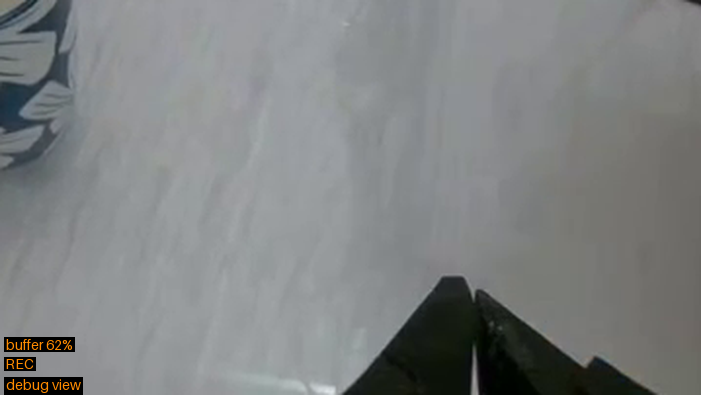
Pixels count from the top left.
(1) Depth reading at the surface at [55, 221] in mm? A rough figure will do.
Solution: 277
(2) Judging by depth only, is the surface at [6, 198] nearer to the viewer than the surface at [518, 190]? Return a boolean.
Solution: True
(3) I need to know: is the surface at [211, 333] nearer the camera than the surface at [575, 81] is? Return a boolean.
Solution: True
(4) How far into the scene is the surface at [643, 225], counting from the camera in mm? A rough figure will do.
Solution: 348
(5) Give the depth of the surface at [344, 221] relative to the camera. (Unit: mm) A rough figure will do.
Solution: 307
